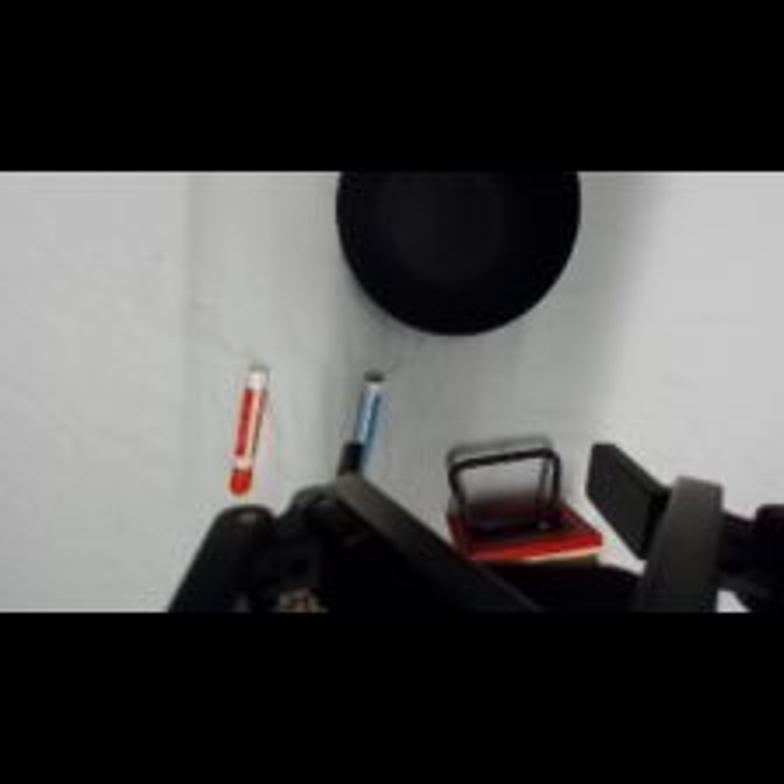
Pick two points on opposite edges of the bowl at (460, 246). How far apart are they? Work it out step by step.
Actual span ~ 16.7 cm
Edge pixels: (344, 253), (568, 253)
Span in pixels = 568 - 344 = 224 px
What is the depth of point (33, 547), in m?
0.415
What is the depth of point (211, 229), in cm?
35.4
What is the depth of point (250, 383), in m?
0.379
